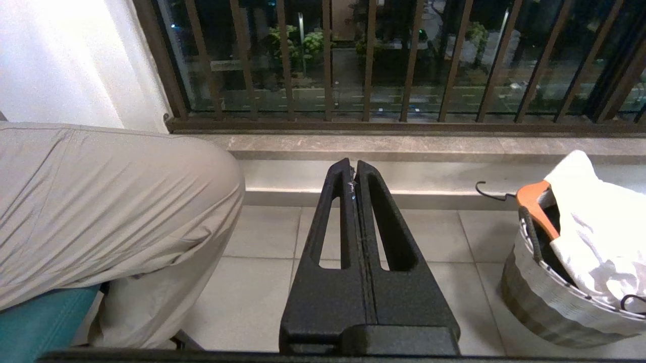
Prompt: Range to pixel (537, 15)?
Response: Approximately 35.3 inches.

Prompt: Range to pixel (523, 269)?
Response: Approximately 30.3 inches.

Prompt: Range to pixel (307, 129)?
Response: Approximately 44.3 inches.

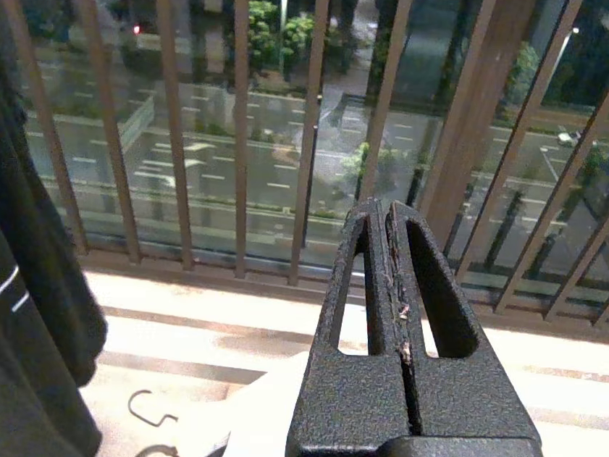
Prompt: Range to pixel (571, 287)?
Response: Approximately 39.9 inches.

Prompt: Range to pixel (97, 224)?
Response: Approximately 45.1 inches.

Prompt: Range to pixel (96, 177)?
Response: Approximately 41.4 inches.

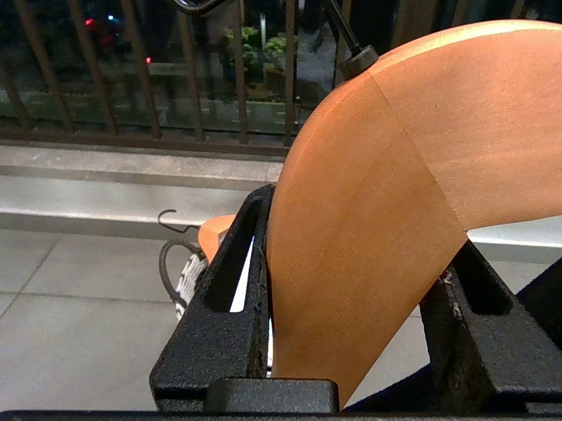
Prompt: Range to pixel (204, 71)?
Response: Approximately 39.8 inches.

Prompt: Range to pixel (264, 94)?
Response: Approximately 40.8 inches.

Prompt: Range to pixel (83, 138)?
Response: Approximately 45.0 inches.

